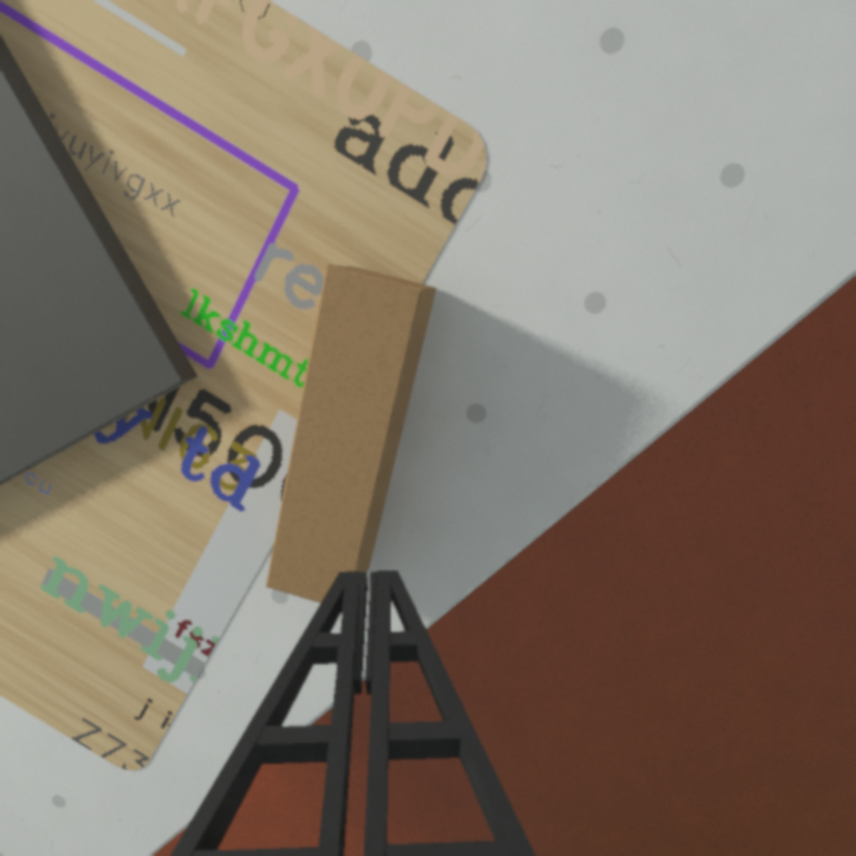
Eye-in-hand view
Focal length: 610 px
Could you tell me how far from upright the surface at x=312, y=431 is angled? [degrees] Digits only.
90

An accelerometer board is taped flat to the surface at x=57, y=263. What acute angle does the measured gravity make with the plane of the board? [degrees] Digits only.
90

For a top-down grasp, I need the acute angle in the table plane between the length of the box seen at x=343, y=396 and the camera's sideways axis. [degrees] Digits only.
76

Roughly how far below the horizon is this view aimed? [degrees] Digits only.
74

